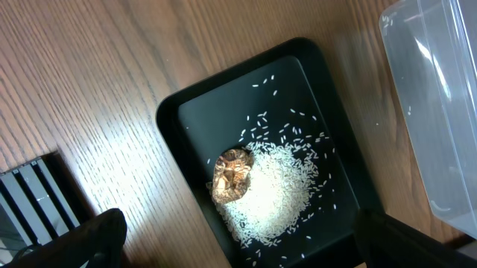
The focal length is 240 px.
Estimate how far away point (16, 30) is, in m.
0.257
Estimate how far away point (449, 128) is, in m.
0.252
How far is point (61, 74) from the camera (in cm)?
26.6
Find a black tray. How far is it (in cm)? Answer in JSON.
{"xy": [203, 112], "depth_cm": 28.4}
